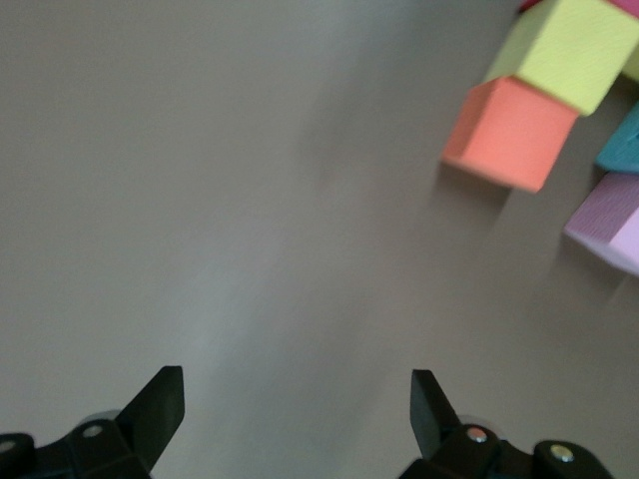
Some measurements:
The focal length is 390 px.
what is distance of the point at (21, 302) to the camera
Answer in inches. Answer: ~14.6 inches
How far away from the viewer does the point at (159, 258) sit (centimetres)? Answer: ~35.8 centimetres
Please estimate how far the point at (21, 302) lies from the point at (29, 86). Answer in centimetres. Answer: ~20.1 centimetres
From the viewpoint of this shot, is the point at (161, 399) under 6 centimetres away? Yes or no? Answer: No
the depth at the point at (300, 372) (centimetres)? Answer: ~38.7 centimetres
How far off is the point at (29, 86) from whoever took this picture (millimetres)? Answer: ~320 millimetres
